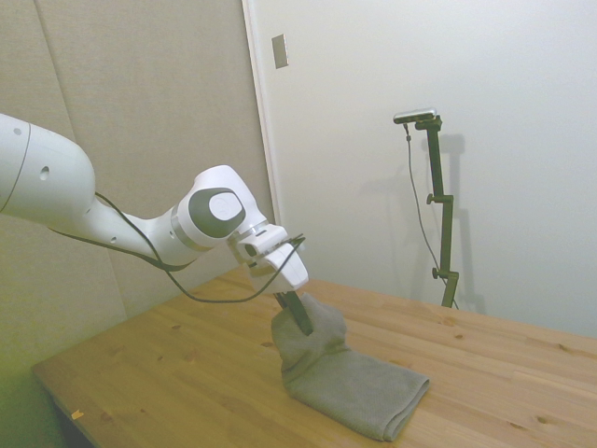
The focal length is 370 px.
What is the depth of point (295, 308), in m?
0.678
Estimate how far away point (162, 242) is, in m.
0.601
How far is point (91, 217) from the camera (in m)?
0.502
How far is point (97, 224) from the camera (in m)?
0.531
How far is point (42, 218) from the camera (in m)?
0.435
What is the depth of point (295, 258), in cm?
61.1
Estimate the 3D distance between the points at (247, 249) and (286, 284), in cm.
9.1
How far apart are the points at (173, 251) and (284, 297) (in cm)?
21.2
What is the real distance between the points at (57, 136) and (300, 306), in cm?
46.0
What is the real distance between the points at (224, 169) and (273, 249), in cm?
17.4
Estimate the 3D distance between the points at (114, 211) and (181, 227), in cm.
10.9
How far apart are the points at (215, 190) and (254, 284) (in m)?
0.248
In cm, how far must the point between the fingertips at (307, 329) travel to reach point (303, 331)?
1.3
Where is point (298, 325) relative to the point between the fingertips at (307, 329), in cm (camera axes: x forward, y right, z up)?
-0.4, -1.8, 0.8
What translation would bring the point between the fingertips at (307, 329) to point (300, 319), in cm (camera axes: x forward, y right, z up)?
-1.5, -1.2, 2.1
